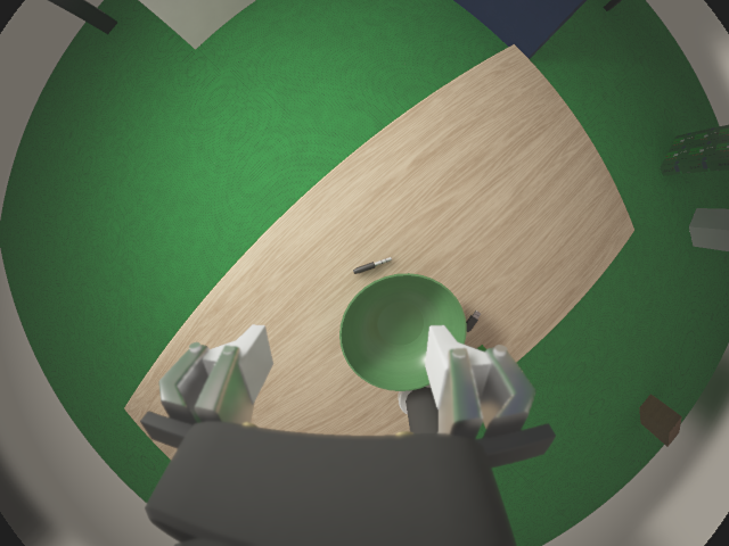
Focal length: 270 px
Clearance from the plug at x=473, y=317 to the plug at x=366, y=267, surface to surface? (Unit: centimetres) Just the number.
17.2
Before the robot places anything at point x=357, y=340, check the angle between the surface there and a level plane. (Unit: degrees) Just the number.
49
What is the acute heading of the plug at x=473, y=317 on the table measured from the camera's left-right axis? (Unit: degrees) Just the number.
58
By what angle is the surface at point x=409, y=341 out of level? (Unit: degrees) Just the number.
4
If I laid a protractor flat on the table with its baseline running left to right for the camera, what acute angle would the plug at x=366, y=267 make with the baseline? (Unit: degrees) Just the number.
20
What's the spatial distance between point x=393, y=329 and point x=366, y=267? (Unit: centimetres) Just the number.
11.7
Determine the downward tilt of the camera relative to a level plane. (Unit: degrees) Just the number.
81
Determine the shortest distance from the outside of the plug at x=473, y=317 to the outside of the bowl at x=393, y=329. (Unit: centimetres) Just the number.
3.7
